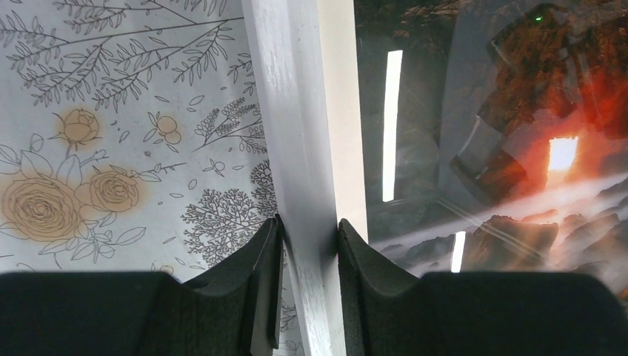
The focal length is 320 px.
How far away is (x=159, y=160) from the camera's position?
183 mm

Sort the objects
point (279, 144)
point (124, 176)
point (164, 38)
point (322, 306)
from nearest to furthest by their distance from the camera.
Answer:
point (279, 144)
point (322, 306)
point (164, 38)
point (124, 176)

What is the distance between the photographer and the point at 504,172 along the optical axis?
20.1cm

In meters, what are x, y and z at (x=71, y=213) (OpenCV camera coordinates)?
(-0.145, 0.019, 0.186)

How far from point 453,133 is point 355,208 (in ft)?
0.24

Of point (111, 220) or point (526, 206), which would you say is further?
point (526, 206)

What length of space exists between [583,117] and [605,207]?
70 millimetres

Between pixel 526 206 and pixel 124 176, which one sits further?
pixel 526 206

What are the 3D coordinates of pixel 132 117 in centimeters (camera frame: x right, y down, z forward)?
(-10.0, -3.5, 17.3)

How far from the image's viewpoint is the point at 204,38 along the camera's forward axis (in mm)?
165

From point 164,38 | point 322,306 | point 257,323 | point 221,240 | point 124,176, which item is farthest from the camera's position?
point 221,240

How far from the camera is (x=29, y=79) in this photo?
159 mm

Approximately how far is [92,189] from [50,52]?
0.242 ft

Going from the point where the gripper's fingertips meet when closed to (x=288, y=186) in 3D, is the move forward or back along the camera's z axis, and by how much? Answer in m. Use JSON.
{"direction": "back", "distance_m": 0.031}

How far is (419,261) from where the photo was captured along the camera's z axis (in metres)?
0.22

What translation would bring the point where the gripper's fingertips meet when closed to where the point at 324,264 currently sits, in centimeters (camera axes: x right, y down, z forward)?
(0.6, 1.5, -1.8)

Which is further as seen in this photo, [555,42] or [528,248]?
[528,248]

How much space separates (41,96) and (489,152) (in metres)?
0.25

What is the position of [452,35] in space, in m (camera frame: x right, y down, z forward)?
(0.071, -0.076, 0.164)

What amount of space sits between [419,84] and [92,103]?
174mm

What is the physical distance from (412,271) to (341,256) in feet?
0.43

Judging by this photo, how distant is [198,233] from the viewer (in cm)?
20.4

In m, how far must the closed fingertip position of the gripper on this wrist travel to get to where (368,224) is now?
0.06

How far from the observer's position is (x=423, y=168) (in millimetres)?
191

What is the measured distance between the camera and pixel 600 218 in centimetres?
22.1

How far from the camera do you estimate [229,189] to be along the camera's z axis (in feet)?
0.65

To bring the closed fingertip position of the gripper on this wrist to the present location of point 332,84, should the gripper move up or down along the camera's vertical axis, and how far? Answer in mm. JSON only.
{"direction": "up", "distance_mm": 66}
